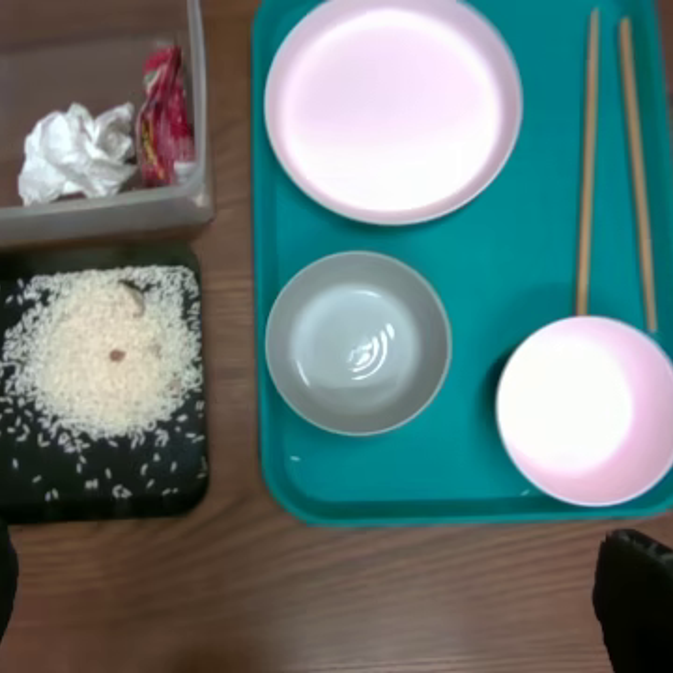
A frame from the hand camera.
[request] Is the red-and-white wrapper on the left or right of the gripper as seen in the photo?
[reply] left
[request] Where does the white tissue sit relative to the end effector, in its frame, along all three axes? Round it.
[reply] 16 cm to the left, 0 cm up, 36 cm forward
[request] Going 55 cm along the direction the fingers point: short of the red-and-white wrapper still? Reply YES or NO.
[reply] NO
